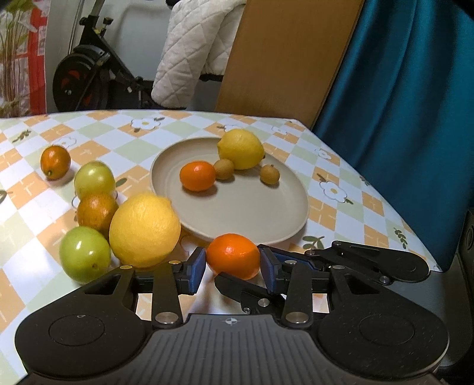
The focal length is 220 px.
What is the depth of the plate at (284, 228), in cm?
24.7
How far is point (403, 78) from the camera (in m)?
0.37
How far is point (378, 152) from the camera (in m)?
0.50
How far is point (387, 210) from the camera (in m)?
0.36
